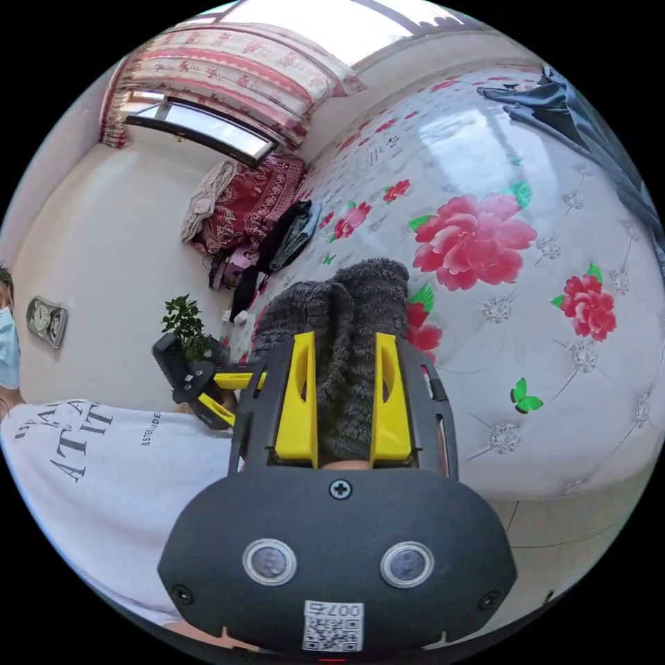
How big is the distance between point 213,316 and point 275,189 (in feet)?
3.507

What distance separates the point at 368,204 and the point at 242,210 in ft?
3.375

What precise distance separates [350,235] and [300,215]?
0.319m

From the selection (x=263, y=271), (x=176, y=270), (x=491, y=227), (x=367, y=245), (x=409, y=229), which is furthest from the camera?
(x=176, y=270)

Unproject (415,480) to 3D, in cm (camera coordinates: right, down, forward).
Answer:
(2.3, 4.0, 4.5)

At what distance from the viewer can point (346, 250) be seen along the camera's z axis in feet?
1.510

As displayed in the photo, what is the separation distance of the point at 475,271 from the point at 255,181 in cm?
159.6

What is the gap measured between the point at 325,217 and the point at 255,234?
64.6cm

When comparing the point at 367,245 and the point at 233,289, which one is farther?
the point at 233,289

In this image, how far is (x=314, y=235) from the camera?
658mm

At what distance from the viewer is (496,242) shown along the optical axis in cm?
18.7

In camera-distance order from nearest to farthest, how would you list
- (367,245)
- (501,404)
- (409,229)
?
(501,404) < (409,229) < (367,245)

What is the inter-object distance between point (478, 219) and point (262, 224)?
1.249 meters

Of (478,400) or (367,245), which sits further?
(367,245)

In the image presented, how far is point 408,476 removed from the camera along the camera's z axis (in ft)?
0.152

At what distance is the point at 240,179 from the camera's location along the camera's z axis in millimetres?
1015

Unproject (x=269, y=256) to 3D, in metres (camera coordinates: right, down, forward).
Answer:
(-0.284, -0.364, 0.774)

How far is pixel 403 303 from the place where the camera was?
9.12 inches

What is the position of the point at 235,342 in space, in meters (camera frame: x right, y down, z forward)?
(-0.575, 0.009, 1.036)

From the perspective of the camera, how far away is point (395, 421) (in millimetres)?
68

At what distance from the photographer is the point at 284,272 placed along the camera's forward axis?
2.466 ft

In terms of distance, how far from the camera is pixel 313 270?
0.561m

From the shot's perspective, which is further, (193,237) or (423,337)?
(193,237)
